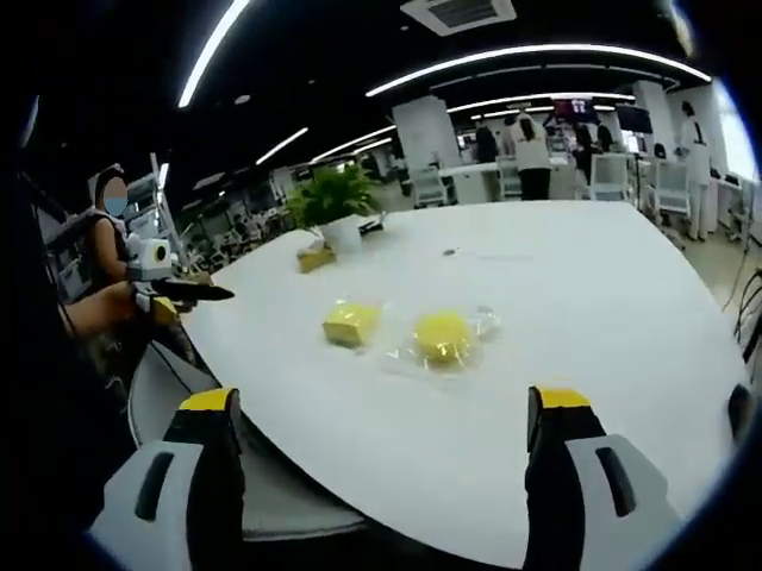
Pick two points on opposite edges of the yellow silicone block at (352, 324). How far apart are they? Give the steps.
Actual size ≈ 8.7 cm
Endpoints: (326, 320), (374, 328)
Apparent size = √((374 − 326)² + (328 − 320)²) = 49 px
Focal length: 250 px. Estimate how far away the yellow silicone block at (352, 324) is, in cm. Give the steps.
Distance = focal length × actual size ÷ apparent size = 250 × 8.7 ÷ 49 = 44.4 cm
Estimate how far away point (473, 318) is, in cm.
39.7
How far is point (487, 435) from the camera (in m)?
0.211
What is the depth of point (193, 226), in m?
4.269
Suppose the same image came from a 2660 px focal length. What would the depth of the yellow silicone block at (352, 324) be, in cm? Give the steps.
Distance = focal length × actual size ÷ apparent size = 2660 × 8.7 ÷ 49 = 472.3 cm
